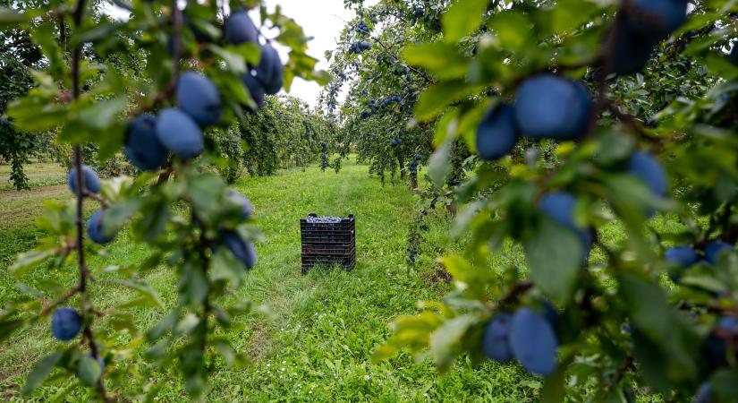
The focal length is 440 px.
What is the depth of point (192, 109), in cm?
35.1
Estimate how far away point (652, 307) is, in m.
0.288
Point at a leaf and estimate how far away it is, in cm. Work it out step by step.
Position in the image: (555, 260)
Edges: (548, 218), (561, 304)
Size in the image = √((561 − 548)² + (304 − 218)²) = 87 px
Physical size ≈ 5.4 cm
Distance from the camera = focal length × physical size ÷ size in the image = 440 × 5.4 ÷ 87 = 27.3 cm
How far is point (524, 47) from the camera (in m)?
0.320
